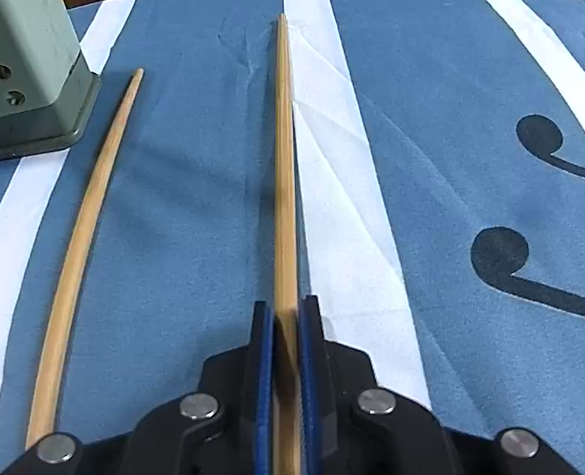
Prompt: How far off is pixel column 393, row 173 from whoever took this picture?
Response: about 0.165 m

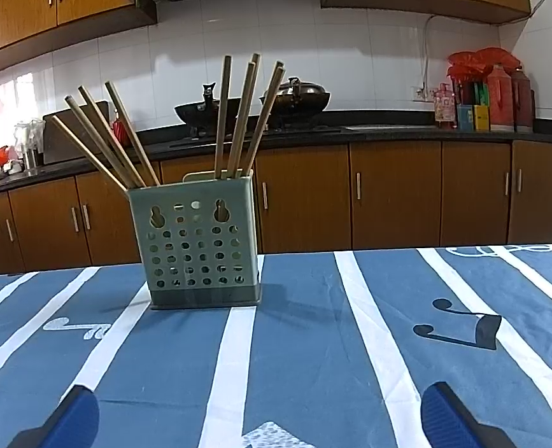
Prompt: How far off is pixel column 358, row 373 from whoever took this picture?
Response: about 0.295 m

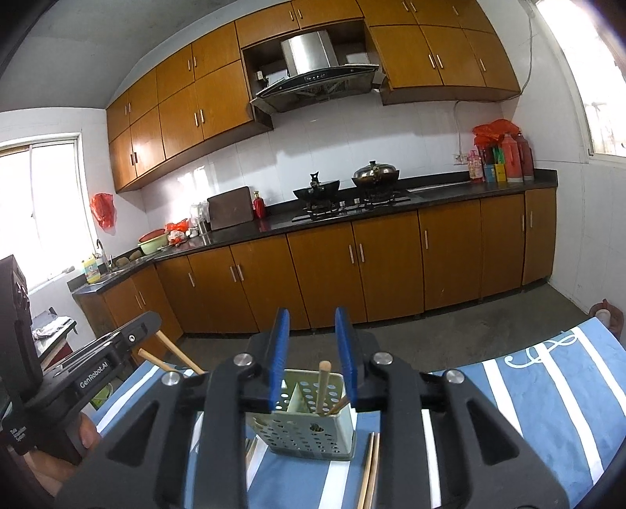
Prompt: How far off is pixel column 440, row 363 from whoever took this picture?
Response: about 1.034 m

